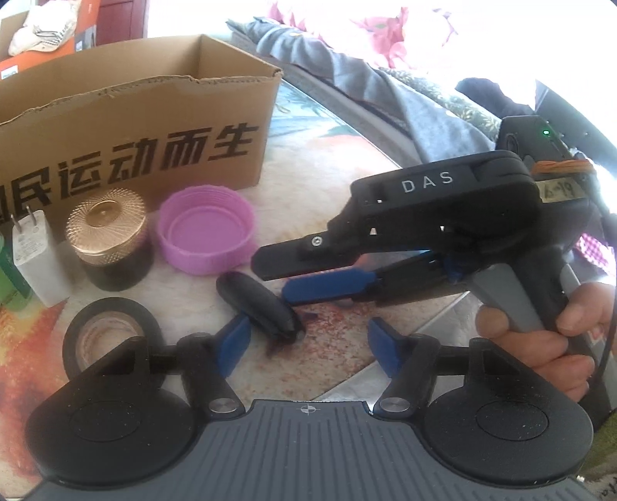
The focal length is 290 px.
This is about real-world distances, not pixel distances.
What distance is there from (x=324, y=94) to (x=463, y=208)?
21.16 inches

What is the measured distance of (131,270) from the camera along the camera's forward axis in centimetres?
15.6

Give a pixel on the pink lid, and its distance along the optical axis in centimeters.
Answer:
(206, 230), 20.4 centimeters

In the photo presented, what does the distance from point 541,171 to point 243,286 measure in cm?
18.2

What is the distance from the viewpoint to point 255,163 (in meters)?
0.236

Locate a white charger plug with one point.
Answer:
[35, 254]

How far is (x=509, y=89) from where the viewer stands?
607 mm

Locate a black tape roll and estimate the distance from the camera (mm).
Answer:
[110,339], 137 mm

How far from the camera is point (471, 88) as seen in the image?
633 mm

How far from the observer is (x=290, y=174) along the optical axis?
28.7 centimetres

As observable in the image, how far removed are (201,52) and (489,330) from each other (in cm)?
40.4

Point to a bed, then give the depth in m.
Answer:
[366, 89], 0.471 m

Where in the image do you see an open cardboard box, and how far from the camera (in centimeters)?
(135, 131), 14.8 centimeters

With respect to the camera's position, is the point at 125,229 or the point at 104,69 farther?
the point at 104,69

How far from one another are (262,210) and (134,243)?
11.7 cm

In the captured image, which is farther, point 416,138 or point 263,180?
point 416,138

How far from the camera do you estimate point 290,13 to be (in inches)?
29.48

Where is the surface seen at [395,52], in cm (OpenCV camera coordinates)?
(22.8, -54.1, 61.2)

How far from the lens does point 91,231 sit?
0.432 feet

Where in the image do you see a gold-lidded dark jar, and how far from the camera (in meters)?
[110, 239], 0.134 meters

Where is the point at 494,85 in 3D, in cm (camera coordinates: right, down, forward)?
(53.9, -49.4, 61.0)

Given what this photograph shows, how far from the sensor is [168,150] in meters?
0.174
